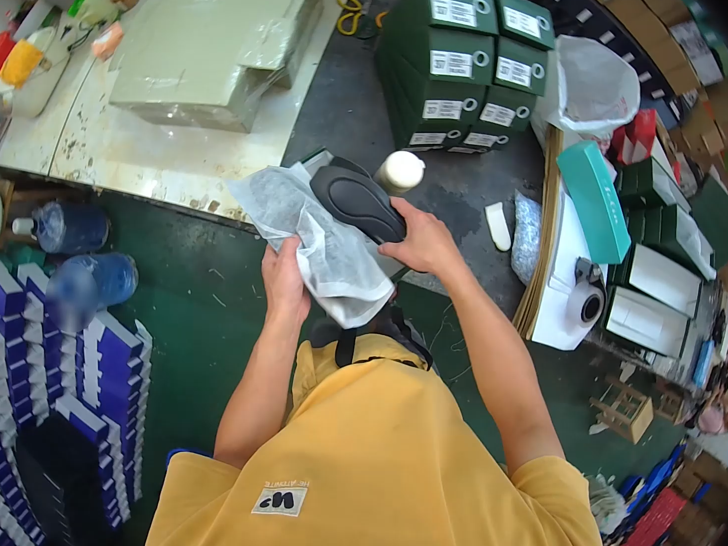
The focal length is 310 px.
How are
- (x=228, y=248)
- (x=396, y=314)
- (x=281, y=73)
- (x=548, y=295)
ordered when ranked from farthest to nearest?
(x=228, y=248)
(x=396, y=314)
(x=548, y=295)
(x=281, y=73)

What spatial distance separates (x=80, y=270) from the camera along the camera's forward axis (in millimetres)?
911

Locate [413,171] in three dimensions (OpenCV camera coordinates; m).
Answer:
(0.093, -0.184, 0.534)

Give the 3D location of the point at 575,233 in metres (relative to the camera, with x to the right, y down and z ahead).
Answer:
(0.515, -0.098, 0.604)

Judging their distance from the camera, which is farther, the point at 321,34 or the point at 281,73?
the point at 321,34

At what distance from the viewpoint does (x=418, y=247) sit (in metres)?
0.424

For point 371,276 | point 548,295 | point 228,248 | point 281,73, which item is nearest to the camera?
point 371,276

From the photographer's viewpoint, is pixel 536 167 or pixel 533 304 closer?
pixel 533 304

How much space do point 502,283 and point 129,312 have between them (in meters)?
1.745

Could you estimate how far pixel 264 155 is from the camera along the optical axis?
65.5 centimetres

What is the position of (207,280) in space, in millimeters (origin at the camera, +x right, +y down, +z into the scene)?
(-759, 30, 1352)

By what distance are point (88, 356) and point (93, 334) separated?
16.3cm

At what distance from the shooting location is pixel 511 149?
2.349 feet

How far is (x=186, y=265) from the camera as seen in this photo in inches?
53.04

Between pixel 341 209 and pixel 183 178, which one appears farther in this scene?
pixel 183 178

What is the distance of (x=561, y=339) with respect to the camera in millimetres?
650

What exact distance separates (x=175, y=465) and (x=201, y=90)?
1.973 ft

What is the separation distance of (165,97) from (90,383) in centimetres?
157.1

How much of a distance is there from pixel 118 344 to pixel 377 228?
4.541ft

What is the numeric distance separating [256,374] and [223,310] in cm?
114.4

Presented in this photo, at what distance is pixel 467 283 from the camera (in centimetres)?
39.1

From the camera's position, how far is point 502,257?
0.748 metres

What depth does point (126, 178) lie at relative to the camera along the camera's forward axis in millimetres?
599
